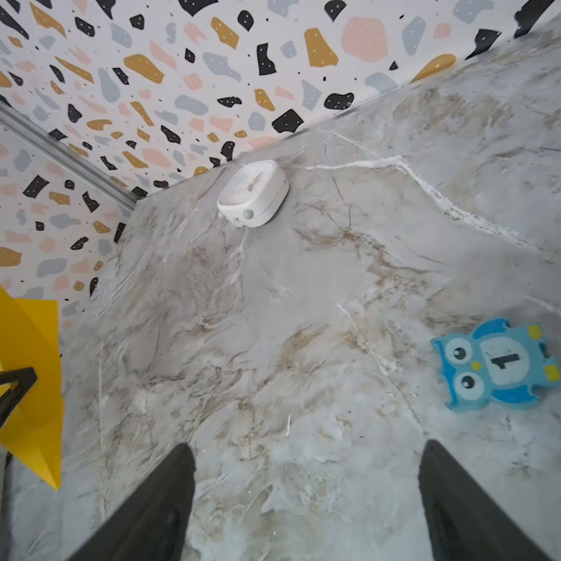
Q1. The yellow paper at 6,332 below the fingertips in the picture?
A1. no

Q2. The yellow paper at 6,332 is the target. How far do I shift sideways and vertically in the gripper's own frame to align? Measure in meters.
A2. left: 0.322 metres, then down: 0.115 metres

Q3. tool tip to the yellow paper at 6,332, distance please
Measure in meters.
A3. about 0.407 metres

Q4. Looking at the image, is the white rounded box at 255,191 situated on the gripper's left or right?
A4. left

